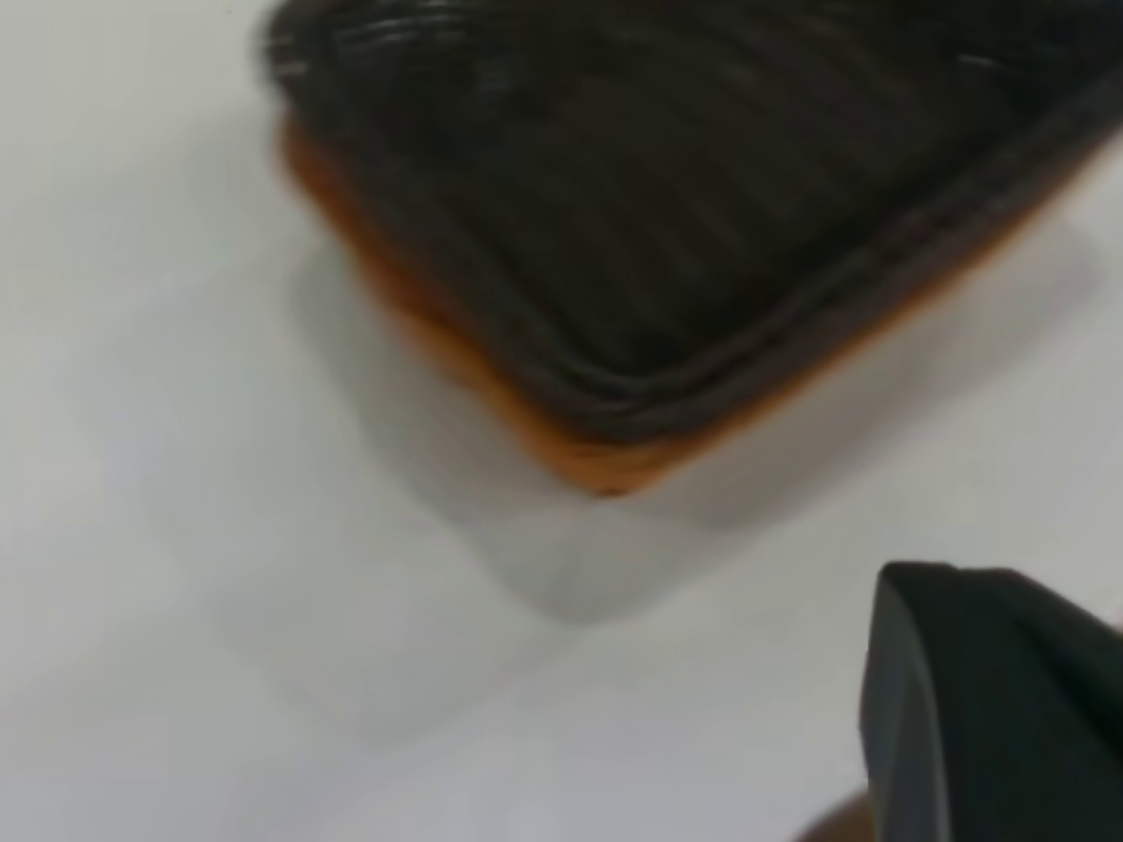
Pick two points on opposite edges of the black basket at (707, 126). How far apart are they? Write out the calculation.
Real size: about 23.3 cm
Edge pixels: (339, 165), (1076, 165)
Size in the image = 1076 - 339 = 737 px
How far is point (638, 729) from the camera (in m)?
0.41
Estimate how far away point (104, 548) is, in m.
0.44
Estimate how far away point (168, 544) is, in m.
0.44
